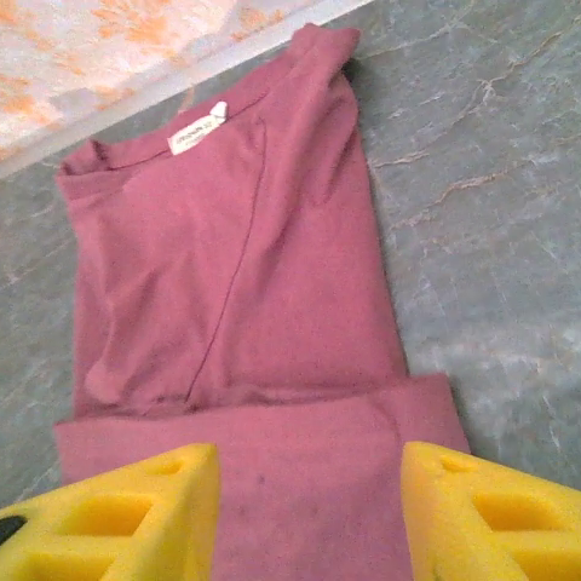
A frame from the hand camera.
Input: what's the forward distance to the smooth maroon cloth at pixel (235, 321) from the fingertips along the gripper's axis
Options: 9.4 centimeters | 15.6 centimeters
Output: 15.6 centimeters
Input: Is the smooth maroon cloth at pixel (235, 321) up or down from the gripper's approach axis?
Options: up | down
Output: down
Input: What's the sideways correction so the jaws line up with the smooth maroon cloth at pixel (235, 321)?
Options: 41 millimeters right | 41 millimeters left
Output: 41 millimeters left
